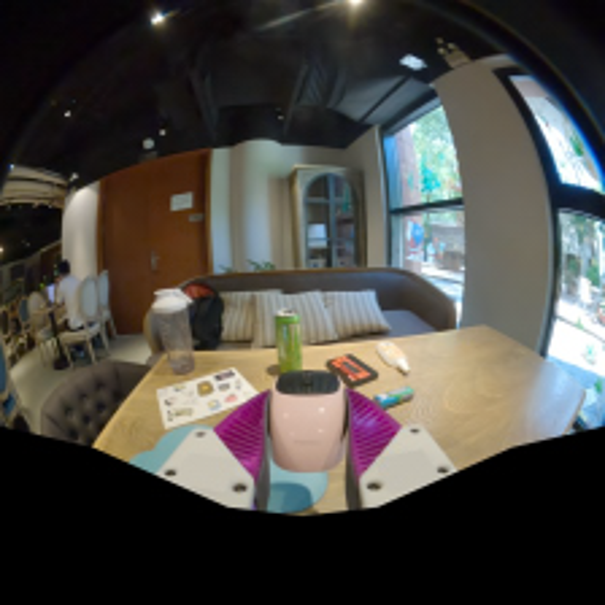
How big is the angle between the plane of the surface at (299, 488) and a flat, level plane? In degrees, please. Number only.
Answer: 1
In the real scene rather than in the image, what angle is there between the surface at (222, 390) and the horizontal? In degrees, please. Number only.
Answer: 1
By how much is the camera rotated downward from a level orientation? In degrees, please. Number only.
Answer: 16
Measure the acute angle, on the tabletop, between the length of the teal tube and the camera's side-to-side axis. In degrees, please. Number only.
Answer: 16
